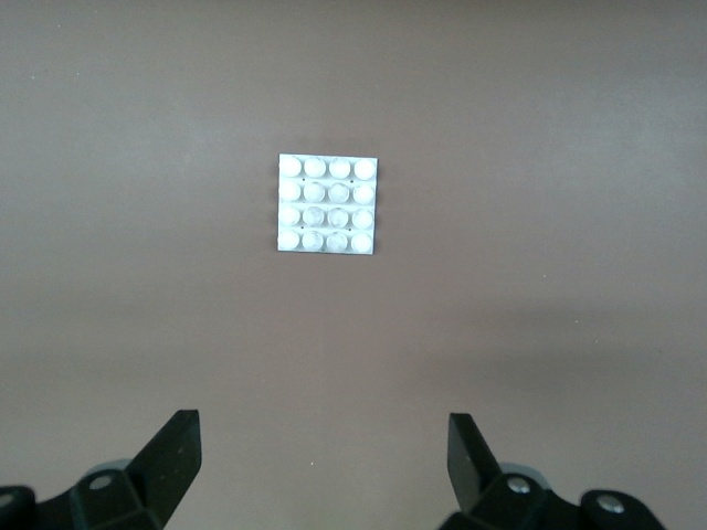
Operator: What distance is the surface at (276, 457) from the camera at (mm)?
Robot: Roughly 623 mm.
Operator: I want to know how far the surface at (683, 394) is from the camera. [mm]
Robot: It's roughly 594 mm from the lens.
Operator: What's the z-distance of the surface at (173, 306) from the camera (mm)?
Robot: Around 596 mm.
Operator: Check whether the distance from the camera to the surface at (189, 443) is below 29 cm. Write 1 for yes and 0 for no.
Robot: 1
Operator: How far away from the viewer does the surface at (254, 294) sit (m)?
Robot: It's 0.591 m away.
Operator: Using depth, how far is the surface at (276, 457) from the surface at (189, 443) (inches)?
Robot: roughly 21.0 in
